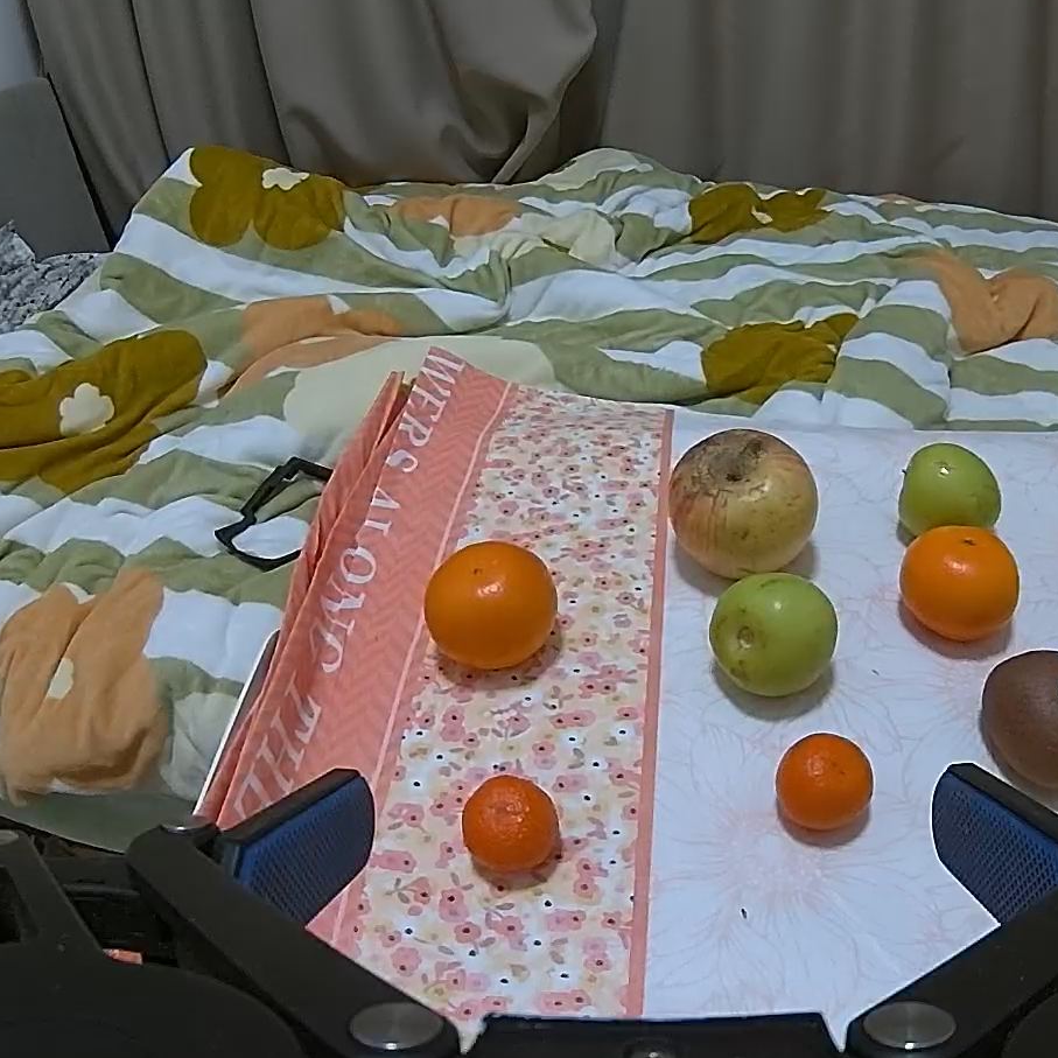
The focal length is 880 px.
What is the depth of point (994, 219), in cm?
130.6
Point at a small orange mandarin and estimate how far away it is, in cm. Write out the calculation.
Position in the image: (825, 777)
Edges: (824, 733), (824, 831)
Apparent size = 831 - 733 = 98 px
Real size ~ 3.7 cm
Depth = focal length * real size / apparent size = 880 * 3.7 / 98 = 33.2 cm
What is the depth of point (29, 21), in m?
1.08
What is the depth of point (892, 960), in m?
0.28
